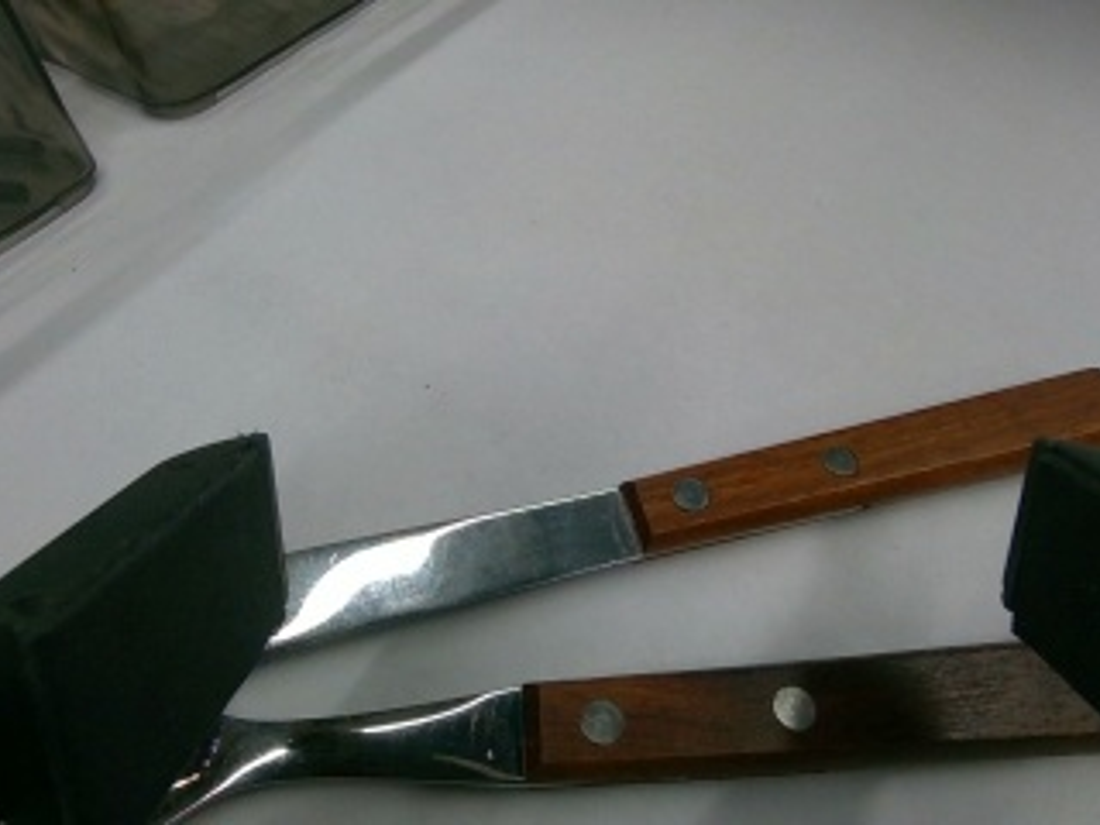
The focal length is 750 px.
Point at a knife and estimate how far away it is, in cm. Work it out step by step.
Location: (366, 582)
Edge pixels: (689, 469), (708, 542)
Size in the image = sqrt((708 - 689)^2 + (542 - 469)^2) = 75 px
Real size: about 1.2 cm
Depth = focal length * real size / size in the image = 750 * 1.2 / 75 = 12.0 cm
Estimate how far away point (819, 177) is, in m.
0.19
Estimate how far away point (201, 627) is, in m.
0.07
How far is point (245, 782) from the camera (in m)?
0.10
